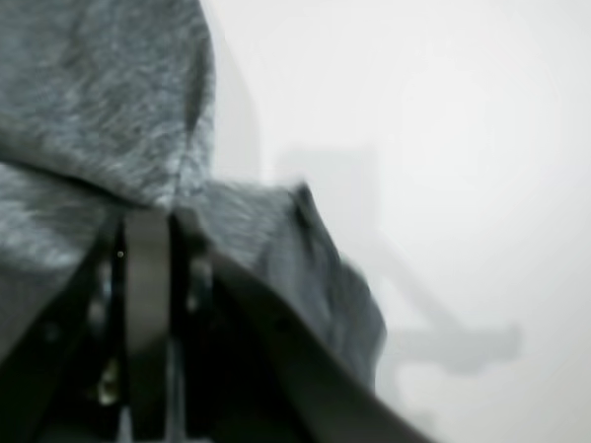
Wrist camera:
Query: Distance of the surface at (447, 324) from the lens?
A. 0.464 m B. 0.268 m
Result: B.
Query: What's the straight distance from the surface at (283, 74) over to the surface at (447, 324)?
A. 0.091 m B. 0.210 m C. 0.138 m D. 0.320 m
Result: C.
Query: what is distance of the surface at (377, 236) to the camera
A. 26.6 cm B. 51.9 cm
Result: A.
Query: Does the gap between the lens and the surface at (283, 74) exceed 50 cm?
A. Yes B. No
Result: B.
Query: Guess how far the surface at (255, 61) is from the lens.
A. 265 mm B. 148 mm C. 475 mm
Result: A.
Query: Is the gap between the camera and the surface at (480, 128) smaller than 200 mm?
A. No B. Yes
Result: A.
